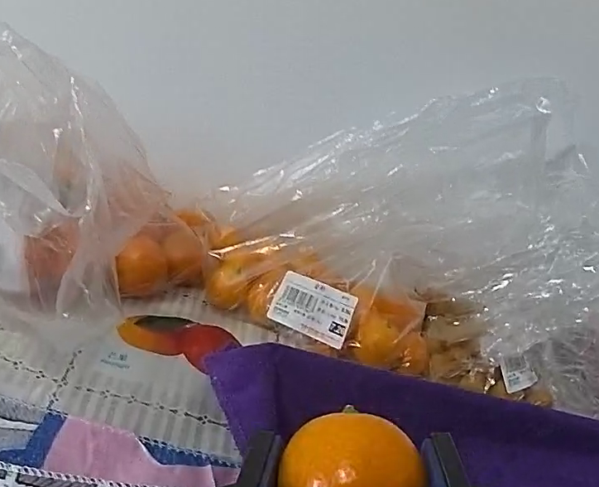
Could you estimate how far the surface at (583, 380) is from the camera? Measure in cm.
33.4 centimeters

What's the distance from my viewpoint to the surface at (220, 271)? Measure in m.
0.354 meters

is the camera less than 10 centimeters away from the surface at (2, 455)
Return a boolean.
False

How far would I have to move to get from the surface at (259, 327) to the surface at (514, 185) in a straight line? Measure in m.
0.220 meters

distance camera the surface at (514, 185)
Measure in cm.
36.6 centimeters

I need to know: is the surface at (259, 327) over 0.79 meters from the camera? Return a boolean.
False

